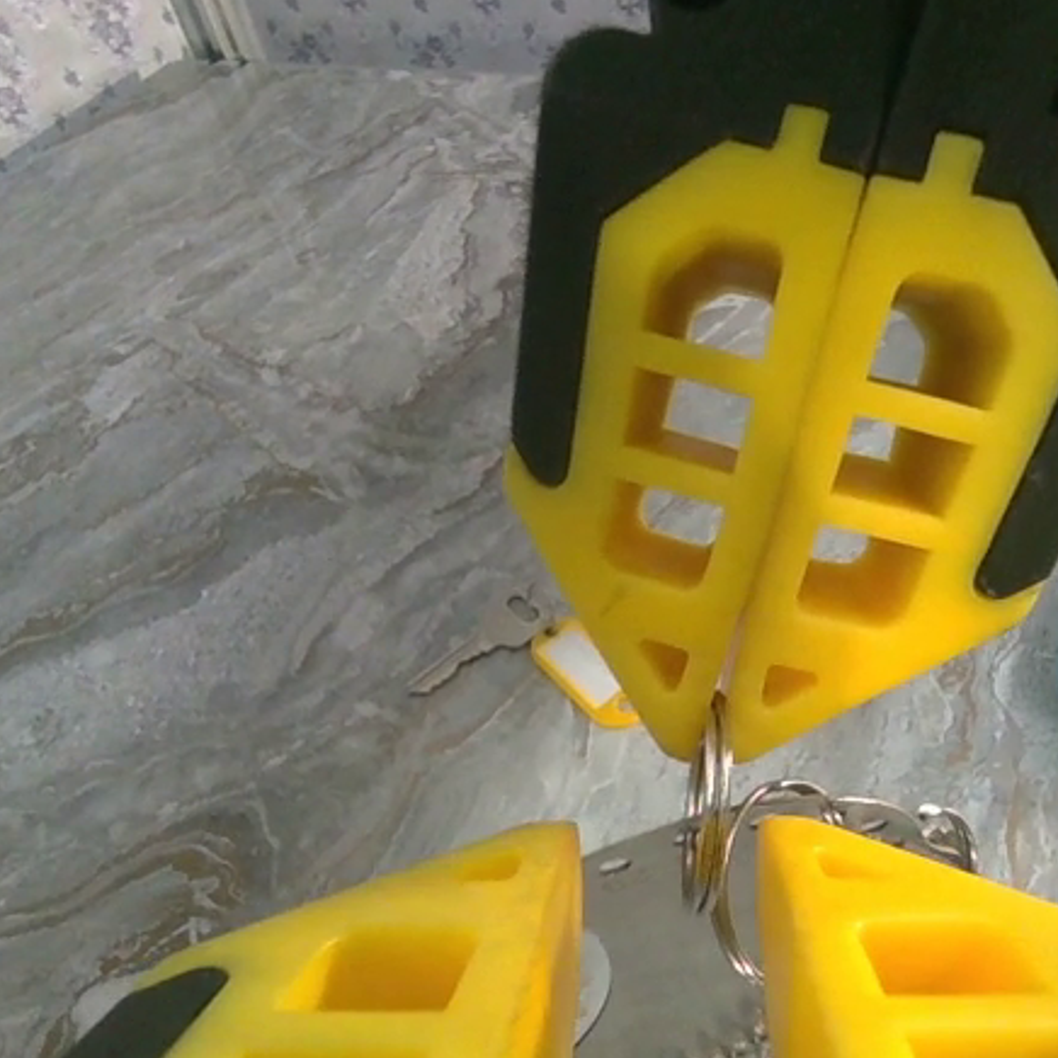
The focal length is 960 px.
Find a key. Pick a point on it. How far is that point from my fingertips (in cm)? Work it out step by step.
Where the fingertips would meet: at (663, 874), depth: about 9.3 cm
Key: at (510, 622), depth: about 32.9 cm
Forward = object depth - fingertip depth = 32.9 - 9.3 = 23.6 cm
Right of the fingertips: about -4.9 cm
Down from the fingertips: about 0.2 cm
Total distance = sqrt(forward^2 + right^2 + down^2) = sqrt(23.6^2 + (-4.9)^2 + 0.2^2) = 24.1 cm
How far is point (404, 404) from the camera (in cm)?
41.6
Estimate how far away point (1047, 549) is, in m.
0.084
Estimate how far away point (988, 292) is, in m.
0.075
